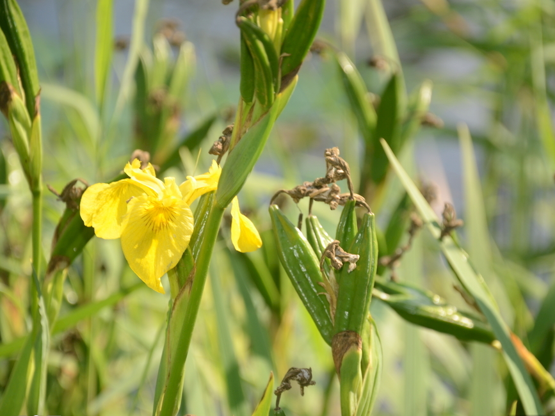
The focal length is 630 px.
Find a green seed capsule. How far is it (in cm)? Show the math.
Position in the image: (301, 271)
Edges: (274, 205), (330, 343)
Span in pixels = √((330 - 274)² + (343 - 205)²) = 149 px
Physical span ≈ 5.5 cm
Distance = focal length · physical span / span in pixels = 630 · 5.5 / 149 = 23.3 cm
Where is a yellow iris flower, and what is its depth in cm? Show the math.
Position in the image: (156, 218)
Edges: (80, 210), (255, 228)
Span in pixels = √((255 - 80)² + (228 - 210)²) = 176 px
Physical span ≈ 6.4 cm
Distance = focal length · physical span / span in pixels = 630 · 6.4 / 176 = 22.9 cm
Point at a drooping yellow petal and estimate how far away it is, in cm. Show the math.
Position in the image: (156, 234)
Edges: (145, 283), (170, 178)
Span in pixels = √((170 - 145)² + (283 - 178)²) = 108 px
Physical span ≈ 3.9 cm
Distance = focal length · physical span / span in pixels = 630 · 3.9 / 108 = 22.8 cm
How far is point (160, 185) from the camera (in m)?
0.235
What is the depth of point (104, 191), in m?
0.239
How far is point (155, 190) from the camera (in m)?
0.230
